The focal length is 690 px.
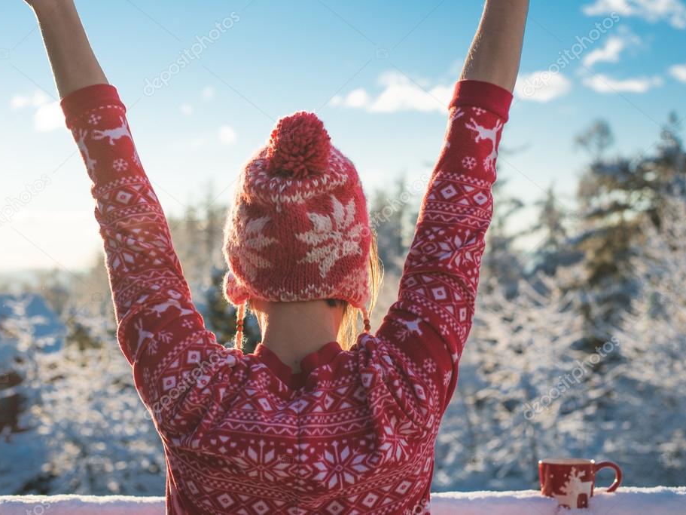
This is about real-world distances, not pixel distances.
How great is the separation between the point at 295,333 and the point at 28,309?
1803cm

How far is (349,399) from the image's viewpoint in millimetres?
799

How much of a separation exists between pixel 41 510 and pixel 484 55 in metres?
1.52

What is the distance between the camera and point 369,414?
78cm

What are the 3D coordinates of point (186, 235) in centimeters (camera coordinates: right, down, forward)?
(-574, -80, 2517)

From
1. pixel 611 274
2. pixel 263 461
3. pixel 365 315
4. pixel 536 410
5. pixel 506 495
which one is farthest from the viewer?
pixel 611 274

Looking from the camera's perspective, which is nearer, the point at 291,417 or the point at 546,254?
the point at 291,417

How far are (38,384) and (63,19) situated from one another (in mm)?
13472

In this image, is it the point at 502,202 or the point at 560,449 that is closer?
the point at 560,449

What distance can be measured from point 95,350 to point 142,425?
2.18 metres

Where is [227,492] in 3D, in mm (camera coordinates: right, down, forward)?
(-136, 275, 804)

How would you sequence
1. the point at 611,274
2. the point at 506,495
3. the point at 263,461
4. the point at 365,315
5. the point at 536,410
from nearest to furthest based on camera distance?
1. the point at 263,461
2. the point at 365,315
3. the point at 506,495
4. the point at 536,410
5. the point at 611,274

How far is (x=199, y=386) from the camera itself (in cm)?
78

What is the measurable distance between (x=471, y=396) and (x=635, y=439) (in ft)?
10.1

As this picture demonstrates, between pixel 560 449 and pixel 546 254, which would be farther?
pixel 546 254

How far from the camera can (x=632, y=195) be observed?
18204 mm

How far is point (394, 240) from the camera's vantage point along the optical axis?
20566 mm

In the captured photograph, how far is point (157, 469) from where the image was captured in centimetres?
1188

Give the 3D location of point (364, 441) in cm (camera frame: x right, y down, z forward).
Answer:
(2, 21, 79)

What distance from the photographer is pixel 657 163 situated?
698 inches

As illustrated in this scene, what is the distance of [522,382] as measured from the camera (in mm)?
12038

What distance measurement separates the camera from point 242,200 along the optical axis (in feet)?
2.97

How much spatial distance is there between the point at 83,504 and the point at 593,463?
128 cm
